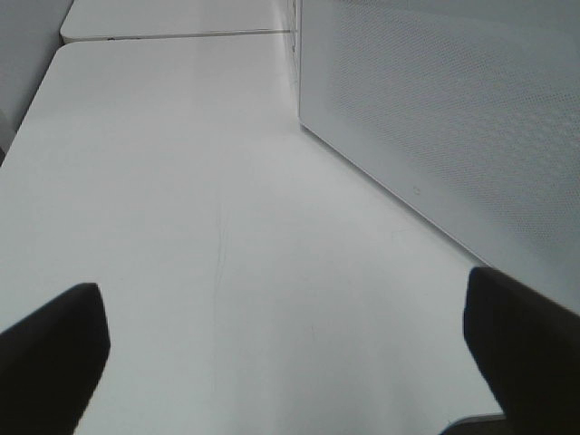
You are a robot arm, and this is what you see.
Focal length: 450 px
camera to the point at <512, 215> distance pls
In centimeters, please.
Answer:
35.5 cm.
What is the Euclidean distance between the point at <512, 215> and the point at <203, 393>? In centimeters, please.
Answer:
27.8 cm.
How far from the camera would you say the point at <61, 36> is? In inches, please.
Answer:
28.1 in.
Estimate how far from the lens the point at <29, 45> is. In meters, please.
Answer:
0.622 m.
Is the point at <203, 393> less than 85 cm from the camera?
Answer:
Yes.
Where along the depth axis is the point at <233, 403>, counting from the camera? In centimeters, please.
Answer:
34.1 cm.
